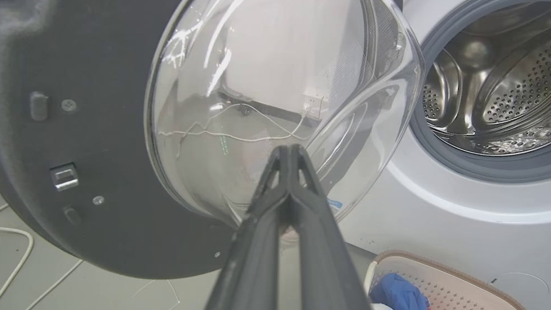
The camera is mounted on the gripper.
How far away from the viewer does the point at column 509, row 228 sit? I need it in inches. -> Roughly 19.5 inches.
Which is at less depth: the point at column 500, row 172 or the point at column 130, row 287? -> The point at column 500, row 172, I think.
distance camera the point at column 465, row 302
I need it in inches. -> I'd estimate 20.7 inches.
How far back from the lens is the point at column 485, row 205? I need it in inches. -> I'd estimate 20.1 inches.
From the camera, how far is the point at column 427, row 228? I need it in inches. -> Somewhere near 22.6 inches.
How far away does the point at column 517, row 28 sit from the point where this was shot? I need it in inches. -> Looks like 24.4 inches.
